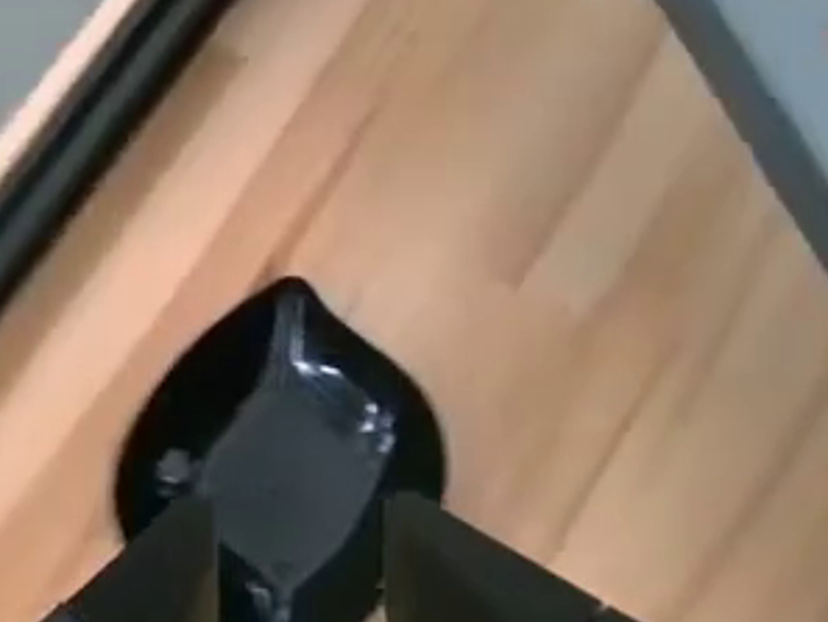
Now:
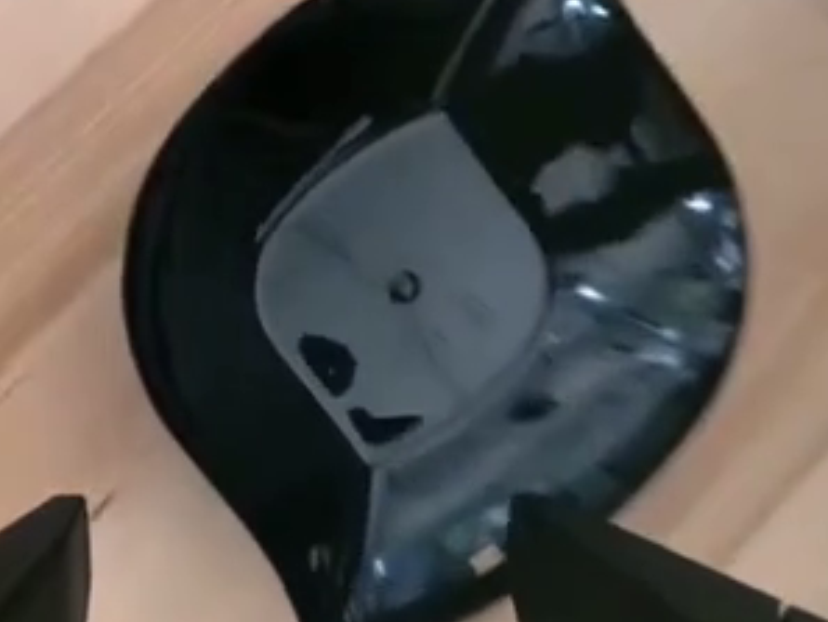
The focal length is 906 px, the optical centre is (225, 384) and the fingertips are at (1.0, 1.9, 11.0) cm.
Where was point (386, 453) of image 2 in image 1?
[281, 584]
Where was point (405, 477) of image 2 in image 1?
[291, 597]
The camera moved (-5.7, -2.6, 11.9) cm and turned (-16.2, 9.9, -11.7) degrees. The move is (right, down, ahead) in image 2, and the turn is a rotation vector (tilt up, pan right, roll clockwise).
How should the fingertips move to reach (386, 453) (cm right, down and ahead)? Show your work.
In image 1: (281, 584)
Lens distortion: small
Without the rotation = (281, 584) rotated by (16.2, -9.9, 11.7) degrees = (109, 317)
Disparity in x = 109 - 386 = -277 px
Pixels from centre = 109 - 225 = -116 px
Depth = (focal length * move right - pixels from centre * move ahead) / disparity = (906 * (-5.7) - (-116) * 11.9) / (-277) = (-5164.2 - (-1380.4)) / (-277) = -3783.8 / (-277) = 13.7 cm
Right of the camera = (x - centre x) * depth / focal length = (386 - 225) * 13.7 / 906 = 2.4 cm
Down from the camera = (y - centre y) * depth / focal length = (453 - 384) * 13.7 / 906 = 1.0 cm
From the fingertips = (right, down, depth) - fingertips = (2.4, 1.0, 13.7) - (1.0, 1.9, 11.0) = (1.4, -0.9, 2.7) cm
Is that point where the fingertips would close? no
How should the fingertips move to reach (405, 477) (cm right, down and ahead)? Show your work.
In image 1: (291, 597)
Lens distortion: small
Without the rotation = (291, 597) rotated by (16.2, -9.9, 11.7) degrees = (117, 331)
Disparity in x = 117 - 405 = -288 px
Pixels from centre = 117 - 225 = -108 px
Depth = (focal length * move right - pixels from centre * move ahead) / disparity = (906 * (-5.7) - (-108) * 11.9) / (-288) = (-5164.2 - (-1285.2)) / (-288) = -3879 / (-288) = 13.5 cm
Right of the camera = (x - centre x) * depth / focal length = (405 - 225) * 13.5 / 906 = 2.7 cm
Down from the camera = (y - centre y) * depth / focal length = (477 - 384) * 13.5 / 906 = 1.4 cm
From the fingertips = (right, down, depth) - fingertips = (2.7, 1.4, 13.5) - (1.0, 1.9, 11.0) = (1.7, -0.5, 2.5) cm
Is that point where the fingertips would close? no
